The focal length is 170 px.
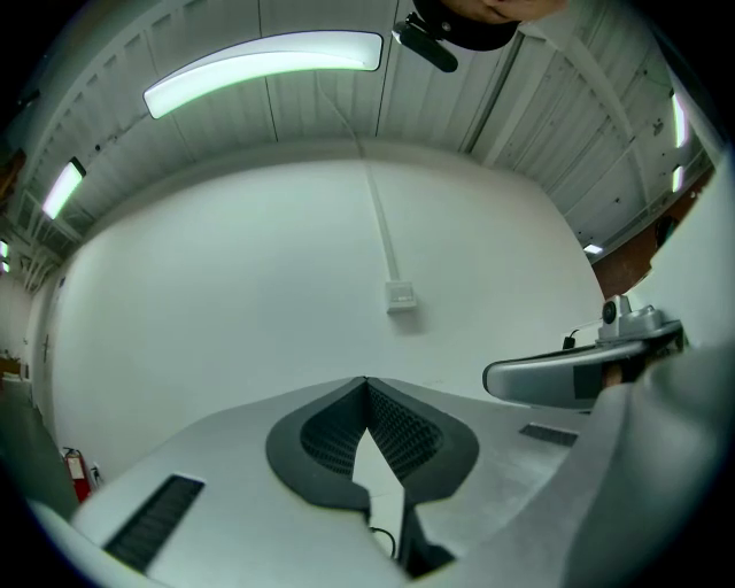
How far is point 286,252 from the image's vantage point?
22.28 inches

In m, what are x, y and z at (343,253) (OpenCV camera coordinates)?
(-0.081, -0.139, 0.584)

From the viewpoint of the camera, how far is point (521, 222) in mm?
831

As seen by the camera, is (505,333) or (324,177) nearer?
(505,333)

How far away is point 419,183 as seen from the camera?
80.9 cm

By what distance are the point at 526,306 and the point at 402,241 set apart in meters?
0.609

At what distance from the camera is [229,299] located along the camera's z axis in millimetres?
481

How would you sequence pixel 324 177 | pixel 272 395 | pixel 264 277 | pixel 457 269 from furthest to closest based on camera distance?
pixel 324 177
pixel 457 269
pixel 264 277
pixel 272 395

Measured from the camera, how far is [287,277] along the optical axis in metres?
0.531

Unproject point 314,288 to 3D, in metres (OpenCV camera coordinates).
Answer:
(-0.166, -0.014, 0.524)

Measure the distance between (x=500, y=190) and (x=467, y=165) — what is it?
0.297 m

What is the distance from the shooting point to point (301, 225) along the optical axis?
2.021 ft

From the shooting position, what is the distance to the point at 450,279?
590 mm

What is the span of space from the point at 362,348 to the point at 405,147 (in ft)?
4.316

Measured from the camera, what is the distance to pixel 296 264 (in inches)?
21.70

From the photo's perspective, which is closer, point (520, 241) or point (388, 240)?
point (388, 240)

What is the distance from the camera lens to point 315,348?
0.458 metres

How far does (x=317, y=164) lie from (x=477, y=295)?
3.275 feet

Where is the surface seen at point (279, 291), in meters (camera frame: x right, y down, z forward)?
(-0.276, -0.007, 0.510)

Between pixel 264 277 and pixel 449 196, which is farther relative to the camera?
pixel 449 196

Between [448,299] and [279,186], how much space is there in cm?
88.6

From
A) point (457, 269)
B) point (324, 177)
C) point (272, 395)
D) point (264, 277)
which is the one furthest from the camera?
point (324, 177)

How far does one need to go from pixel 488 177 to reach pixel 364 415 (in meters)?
1.588
